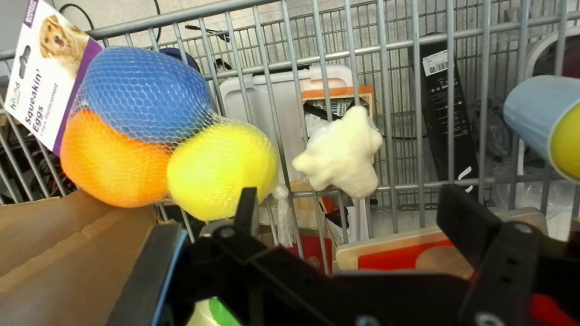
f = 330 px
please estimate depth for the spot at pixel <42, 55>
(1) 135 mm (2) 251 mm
2
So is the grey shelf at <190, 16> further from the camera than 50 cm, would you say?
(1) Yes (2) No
2
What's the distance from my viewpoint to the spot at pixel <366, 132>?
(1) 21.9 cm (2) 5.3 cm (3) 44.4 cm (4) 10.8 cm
1
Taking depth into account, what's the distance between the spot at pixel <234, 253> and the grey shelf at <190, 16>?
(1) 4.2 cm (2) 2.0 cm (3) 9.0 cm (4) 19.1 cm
4
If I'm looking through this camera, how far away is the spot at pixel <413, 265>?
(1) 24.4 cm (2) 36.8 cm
1
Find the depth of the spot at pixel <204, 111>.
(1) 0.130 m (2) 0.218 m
2
